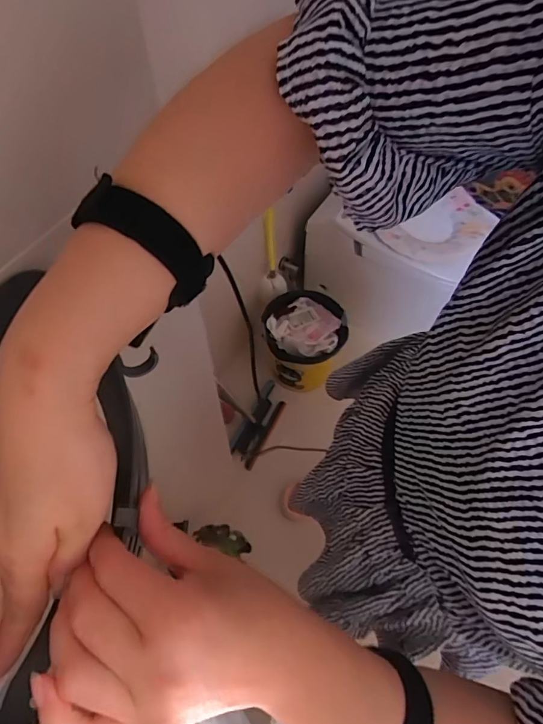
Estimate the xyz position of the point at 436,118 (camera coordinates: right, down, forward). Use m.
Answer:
(0.084, -0.123, 0.228)

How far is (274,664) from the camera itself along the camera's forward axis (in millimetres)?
223

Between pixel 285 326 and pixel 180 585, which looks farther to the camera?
pixel 285 326

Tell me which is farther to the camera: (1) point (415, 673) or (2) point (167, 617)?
(1) point (415, 673)

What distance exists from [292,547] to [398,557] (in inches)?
41.94

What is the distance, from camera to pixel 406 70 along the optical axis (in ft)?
0.722

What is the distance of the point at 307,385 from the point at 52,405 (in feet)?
4.902

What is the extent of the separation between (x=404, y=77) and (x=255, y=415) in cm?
135.6

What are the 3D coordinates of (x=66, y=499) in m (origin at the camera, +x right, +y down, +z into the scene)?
(-0.096, 0.064, 0.211)

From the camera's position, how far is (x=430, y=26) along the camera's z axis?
0.699ft

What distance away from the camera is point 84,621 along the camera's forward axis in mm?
207

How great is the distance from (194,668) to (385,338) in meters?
1.683

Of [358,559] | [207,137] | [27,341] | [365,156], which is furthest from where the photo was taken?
[358,559]

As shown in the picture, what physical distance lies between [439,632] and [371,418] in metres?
0.230

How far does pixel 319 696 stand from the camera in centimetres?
23.1

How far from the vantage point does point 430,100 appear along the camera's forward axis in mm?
222

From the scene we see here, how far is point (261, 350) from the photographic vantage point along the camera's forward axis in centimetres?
156.5

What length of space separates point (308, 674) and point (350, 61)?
0.300 metres

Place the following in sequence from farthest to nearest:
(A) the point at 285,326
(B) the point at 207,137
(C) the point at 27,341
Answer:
(A) the point at 285,326 → (B) the point at 207,137 → (C) the point at 27,341

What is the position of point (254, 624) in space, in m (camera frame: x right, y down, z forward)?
(-0.008, 0.130, 0.223)

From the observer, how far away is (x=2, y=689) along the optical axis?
241mm

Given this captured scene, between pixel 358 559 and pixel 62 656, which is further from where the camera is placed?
pixel 358 559

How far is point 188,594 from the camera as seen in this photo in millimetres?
212
